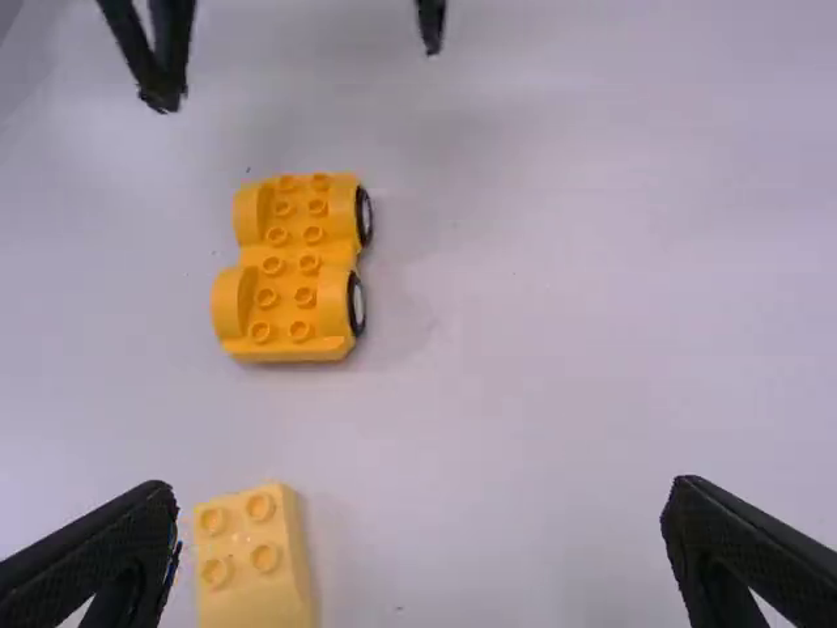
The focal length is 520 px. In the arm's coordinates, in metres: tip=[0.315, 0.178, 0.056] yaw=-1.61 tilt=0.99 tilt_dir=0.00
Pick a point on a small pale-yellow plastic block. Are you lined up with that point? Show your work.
Small pale-yellow plastic block: at (254, 581)
Spot straight below the gripper: (442, 562)
Offset right in the image: about -0.060 m
Offset up in the image: about -0.007 m
Image right, in the arm's axes = (cos(yaw), sin(yaw)) = (cos(-1.61), sin(-1.61)) = (-0.039, -0.999)
Image up, in the arm's axes = (-sin(yaw), cos(yaw)) = (0.999, -0.039)
Move = offset right * image right + offset up * image up = -0.060 * (-0.039, -0.999) + (-0.007) * (0.999, -0.039) = (-0.005, 0.060) m
Target = tip + move = (0.315, 0.178) + (-0.005, 0.060) = (0.310, 0.238) m
Length of the move = sqrt((-0.005)^2 + 0.060^2) = 0.060 m
Lined up (within 0.02 m)? 0.060 >= 0.02, so no
